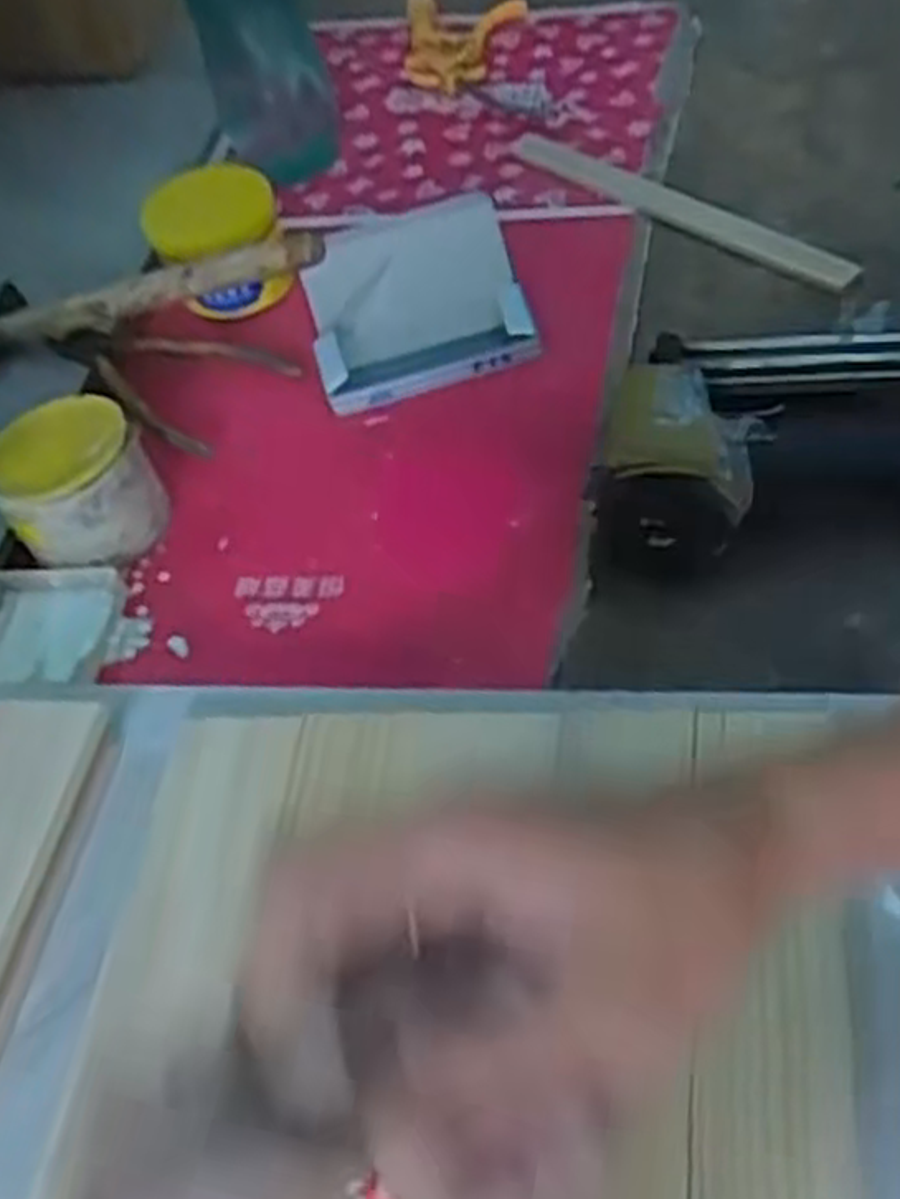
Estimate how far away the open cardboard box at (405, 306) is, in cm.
69.3
